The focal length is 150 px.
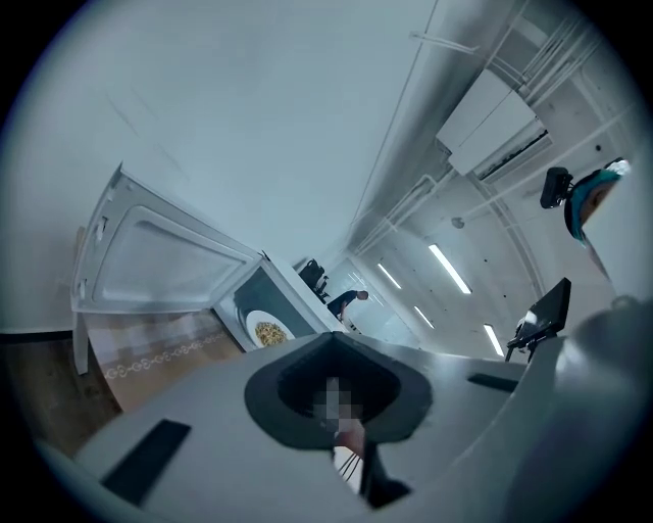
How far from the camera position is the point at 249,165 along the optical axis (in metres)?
0.482

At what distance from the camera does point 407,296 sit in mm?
5443

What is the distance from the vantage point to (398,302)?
571.2cm

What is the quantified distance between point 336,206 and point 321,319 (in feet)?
4.405

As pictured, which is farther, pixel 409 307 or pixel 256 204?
pixel 409 307

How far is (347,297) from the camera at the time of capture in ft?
9.958

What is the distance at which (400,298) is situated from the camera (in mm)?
5682

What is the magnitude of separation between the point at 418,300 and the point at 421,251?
7.566 feet

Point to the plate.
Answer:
(269, 333)

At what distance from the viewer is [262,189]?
25.12 inches

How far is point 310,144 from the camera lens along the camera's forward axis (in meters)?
0.599

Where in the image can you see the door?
[152, 254]

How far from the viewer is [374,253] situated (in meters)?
5.618

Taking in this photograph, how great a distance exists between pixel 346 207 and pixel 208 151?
5.398ft

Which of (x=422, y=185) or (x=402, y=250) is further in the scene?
(x=402, y=250)

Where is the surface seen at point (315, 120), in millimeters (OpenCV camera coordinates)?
(-52, -562, 492)

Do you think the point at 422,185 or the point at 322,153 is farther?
the point at 422,185

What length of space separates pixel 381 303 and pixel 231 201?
5829mm

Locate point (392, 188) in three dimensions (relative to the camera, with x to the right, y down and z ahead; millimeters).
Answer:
(1258, -1412, 2764)
